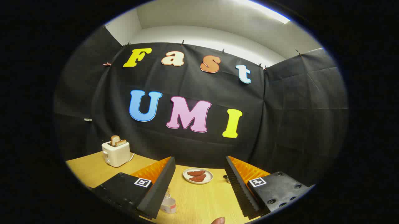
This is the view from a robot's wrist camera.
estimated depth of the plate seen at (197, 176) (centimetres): 55.1
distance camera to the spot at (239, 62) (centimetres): 95.8
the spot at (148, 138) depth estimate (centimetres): 77.6
